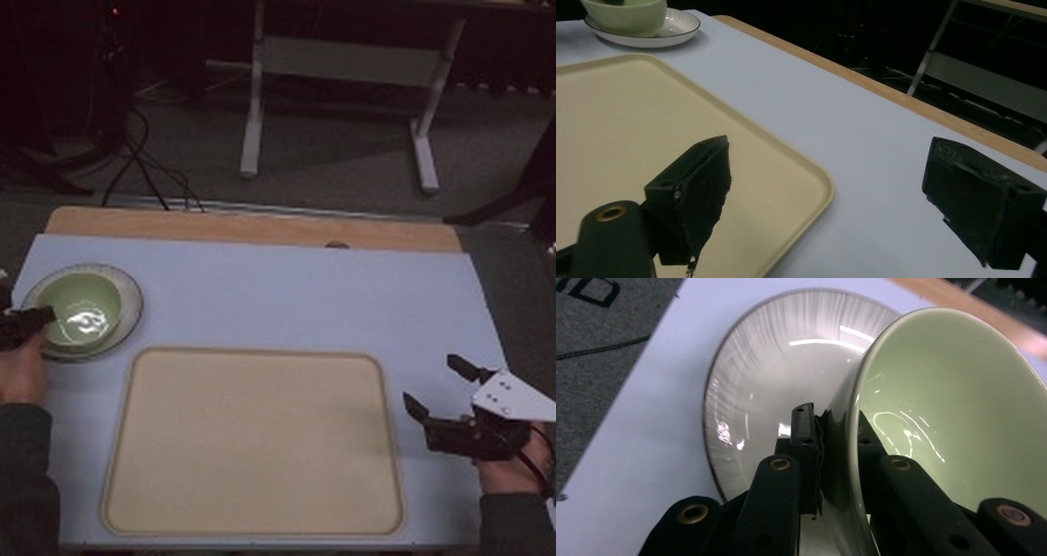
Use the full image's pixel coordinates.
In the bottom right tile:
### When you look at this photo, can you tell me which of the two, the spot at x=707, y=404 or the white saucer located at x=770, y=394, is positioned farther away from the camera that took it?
The white saucer located at x=770, y=394, it's more distant.

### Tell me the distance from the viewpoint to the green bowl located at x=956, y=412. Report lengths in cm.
Maybe 15.2 centimeters.

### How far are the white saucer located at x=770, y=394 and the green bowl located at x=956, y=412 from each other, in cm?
Around 11.3 centimeters.

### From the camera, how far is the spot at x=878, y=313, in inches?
The depth is 7.1 inches.

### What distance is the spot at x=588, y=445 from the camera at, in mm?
Depth: 115 millimeters.

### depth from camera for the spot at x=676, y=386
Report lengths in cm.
It's 13.9 centimeters away.

